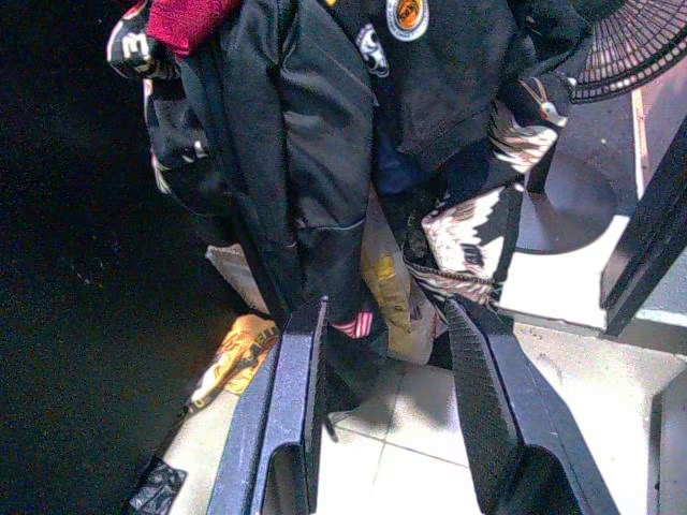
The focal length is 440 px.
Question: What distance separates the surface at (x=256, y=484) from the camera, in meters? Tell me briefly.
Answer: From where the picture was taken, the surface at (x=256, y=484) is about 0.063 m away.

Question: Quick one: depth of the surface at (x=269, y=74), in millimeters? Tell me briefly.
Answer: From the lens, the surface at (x=269, y=74) is about 289 mm away.

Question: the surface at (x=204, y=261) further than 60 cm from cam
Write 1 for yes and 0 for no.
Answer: 1

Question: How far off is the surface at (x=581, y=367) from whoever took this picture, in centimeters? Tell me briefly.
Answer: Relative to the camera, the surface at (x=581, y=367) sits at a depth of 77.5 cm.

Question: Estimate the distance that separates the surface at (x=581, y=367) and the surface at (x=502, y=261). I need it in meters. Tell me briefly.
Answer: The surface at (x=581, y=367) and the surface at (x=502, y=261) are 0.516 m apart.

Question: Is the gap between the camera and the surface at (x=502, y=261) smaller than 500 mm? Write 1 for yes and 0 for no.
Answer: 1

